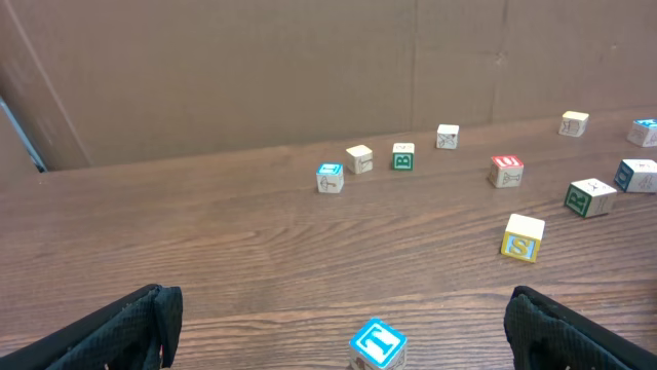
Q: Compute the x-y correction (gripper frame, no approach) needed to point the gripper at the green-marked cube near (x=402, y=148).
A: 10.8 cm to the right and 9.6 cm down.
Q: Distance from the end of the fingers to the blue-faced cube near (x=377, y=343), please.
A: About 15.6 cm.
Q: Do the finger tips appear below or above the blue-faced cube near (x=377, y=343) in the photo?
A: Above.
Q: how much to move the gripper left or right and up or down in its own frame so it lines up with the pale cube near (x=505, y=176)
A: 22.4 cm to the right and 10.3 cm down.
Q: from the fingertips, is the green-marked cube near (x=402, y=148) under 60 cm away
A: Yes.
